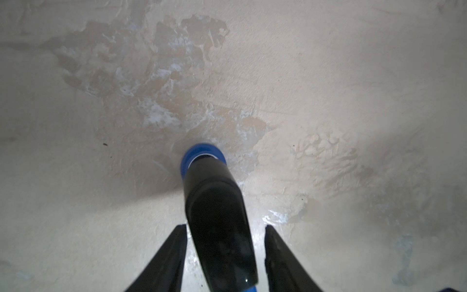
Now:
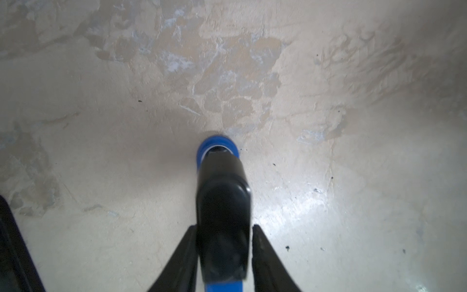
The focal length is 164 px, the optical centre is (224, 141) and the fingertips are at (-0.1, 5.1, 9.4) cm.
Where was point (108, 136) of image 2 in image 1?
[49, 176]
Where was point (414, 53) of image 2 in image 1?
[363, 164]
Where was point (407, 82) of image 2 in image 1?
[355, 185]
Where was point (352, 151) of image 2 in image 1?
[306, 238]
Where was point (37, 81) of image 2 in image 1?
out of view
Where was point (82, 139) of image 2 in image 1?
[9, 171]
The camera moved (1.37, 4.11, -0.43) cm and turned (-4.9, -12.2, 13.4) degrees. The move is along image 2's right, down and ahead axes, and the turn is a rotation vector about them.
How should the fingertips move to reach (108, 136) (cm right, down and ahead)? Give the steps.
In image 1: (49, 176)
Lens distortion: small
Corrected for the turn = (49, 176) rotated by (4.9, 12.2, -13.4) degrees = (121, 186)
Parallax in y = 186 - 136 = 50 px
Pixels from centre = 186 - 141 = 45 px
Depth = (focal length × move down - pixels from centre × move ahead) / parallax = (164 × 4.11 - 45 × (-0.43)) / 50 = (674.04 - (-19.35)) / 50 = 693.39 / 50 = 13.9 cm
Right of the camera = (x - centre x) × depth / focal length = (108 - 224) × 13.9 / 164 = -9.8 cm
Down from the camera = (y - centre y) × depth / focal length = (136 - 141) × 13.9 / 164 = -0.4 cm
From the fingertips = (right, down, depth) - fingertips = (-9.8, -0.4, 13.9) - (-0.1, 5.1, 9.4) = (-9.7, -5.5, 4.5) cm
If I closed now, would that point be between the fingertips? no
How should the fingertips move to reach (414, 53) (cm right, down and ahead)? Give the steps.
In image 1: (363, 164)
Lens distortion: small, but non-square pixels can throw off triangulation
Estimated depth ≈ 13.8 cm
Right of the camera ≈ 16.2 cm
Down from the camera ≈ -6.9 cm
From the fingertips = (right, down, depth) - fingertips = (16.2, -6.9, 13.8) - (-0.1, 5.1, 9.4) = (16.3, -12.0, 4.4) cm
If I closed now, would that point be between the fingertips? no
